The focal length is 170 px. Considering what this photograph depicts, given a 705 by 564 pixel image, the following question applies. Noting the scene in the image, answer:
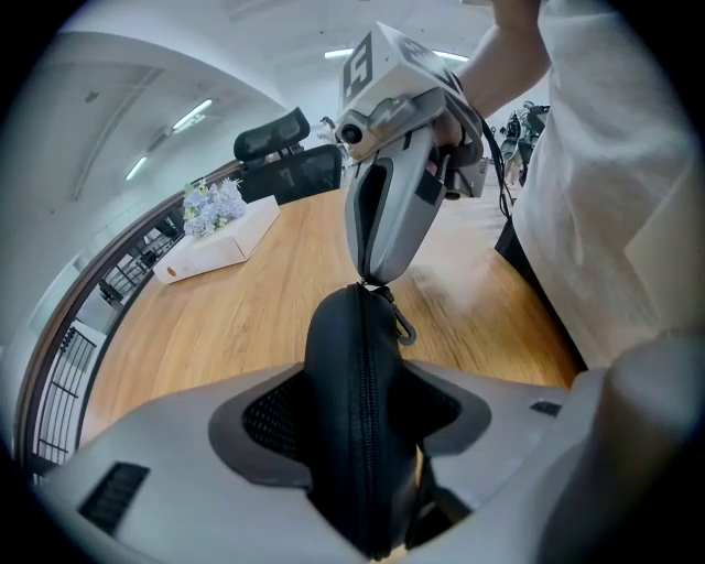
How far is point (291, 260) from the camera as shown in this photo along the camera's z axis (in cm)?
26.4

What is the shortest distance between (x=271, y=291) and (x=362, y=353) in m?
0.18

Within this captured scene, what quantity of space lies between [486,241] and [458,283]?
0.381ft

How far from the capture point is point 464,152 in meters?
0.09

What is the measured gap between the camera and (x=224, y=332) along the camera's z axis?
0.18 meters

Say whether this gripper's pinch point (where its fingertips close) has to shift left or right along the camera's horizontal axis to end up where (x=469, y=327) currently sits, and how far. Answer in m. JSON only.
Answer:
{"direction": "right", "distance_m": 0.105}

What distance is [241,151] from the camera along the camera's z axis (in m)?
0.53

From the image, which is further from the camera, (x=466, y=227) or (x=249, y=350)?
(x=466, y=227)

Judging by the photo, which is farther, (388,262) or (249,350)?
(249,350)

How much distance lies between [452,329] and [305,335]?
14.4 cm

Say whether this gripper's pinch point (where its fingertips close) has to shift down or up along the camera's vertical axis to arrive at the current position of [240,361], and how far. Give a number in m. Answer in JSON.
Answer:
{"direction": "down", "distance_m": 0.032}

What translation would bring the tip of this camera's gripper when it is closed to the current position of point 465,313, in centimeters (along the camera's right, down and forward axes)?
(10.7, -2.2, 3.8)

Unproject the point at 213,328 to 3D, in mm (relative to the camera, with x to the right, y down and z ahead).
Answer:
(-191, 65, 187)

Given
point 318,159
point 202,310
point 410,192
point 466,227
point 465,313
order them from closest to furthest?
point 410,192 < point 465,313 < point 202,310 < point 466,227 < point 318,159

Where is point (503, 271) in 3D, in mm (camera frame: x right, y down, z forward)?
(197, -14, 171)

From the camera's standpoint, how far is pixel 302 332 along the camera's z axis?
0.544 feet

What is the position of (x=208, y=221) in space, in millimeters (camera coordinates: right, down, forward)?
(-298, -126, 274)

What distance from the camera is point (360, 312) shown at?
4.05 inches

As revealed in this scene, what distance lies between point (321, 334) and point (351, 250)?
0.06 meters

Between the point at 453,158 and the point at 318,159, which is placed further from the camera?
the point at 318,159

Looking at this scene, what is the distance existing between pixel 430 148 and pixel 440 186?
2.4cm

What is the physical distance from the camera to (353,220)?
12.7cm

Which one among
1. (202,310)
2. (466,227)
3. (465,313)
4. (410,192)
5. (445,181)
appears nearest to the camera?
(410,192)

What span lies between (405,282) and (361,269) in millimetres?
100

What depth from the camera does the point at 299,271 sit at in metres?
0.24

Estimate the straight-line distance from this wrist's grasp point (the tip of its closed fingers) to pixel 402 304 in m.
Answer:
0.08

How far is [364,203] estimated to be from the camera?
0.13 meters
